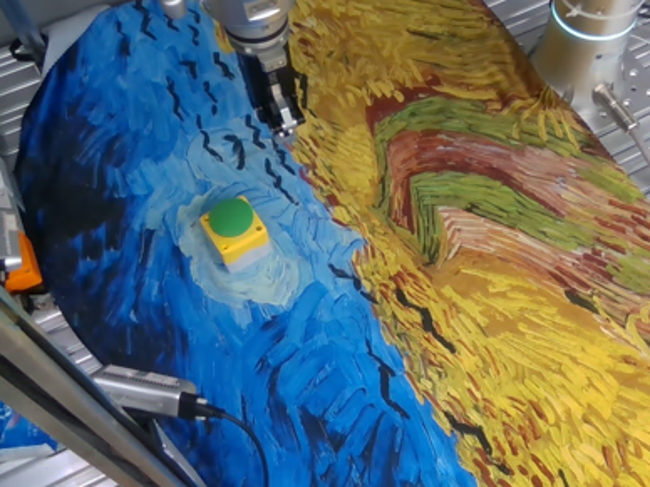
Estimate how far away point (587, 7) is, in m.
1.06
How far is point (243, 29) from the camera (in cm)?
77.1
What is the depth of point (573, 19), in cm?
109.1
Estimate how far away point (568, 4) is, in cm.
108.1
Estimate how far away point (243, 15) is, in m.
0.76
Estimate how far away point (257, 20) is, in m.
0.76
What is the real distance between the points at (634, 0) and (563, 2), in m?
0.10
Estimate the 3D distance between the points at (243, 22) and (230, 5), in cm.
2.4
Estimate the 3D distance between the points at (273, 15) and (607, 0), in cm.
49.4
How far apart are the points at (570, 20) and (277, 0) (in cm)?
50.2
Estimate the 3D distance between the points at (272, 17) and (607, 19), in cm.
51.6
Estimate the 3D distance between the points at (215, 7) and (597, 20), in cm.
55.8
